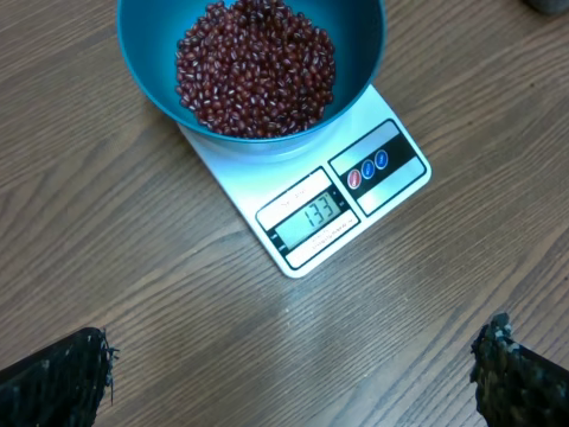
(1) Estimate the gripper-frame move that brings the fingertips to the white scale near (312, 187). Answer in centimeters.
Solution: It's 1.3 cm to the right, 4.3 cm down and 21.3 cm forward.
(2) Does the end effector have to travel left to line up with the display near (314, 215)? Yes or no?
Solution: No
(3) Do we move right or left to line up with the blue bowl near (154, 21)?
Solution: Going by the photo, left.
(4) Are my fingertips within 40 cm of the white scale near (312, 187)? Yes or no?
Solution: Yes
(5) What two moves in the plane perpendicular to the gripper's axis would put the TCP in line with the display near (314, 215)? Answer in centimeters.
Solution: To line the gripper up with the display near (314, 215) in its own frame, it should move 1.4 cm to the right and 6.2 cm down.
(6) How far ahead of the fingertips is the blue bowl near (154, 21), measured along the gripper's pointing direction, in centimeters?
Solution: Close to 22.2 cm.
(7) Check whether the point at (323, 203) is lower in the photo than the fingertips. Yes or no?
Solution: No.
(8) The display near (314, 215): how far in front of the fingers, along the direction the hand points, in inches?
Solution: 8.0 in or so.
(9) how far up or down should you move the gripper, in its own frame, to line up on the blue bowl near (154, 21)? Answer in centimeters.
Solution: In the gripper's own frame, the vertical correction needed to align with the blue bowl near (154, 21) is 7.6 cm up.
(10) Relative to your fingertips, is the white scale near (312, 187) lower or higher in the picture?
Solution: In the picture, the white scale near (312, 187) appears higher than the fingertips.
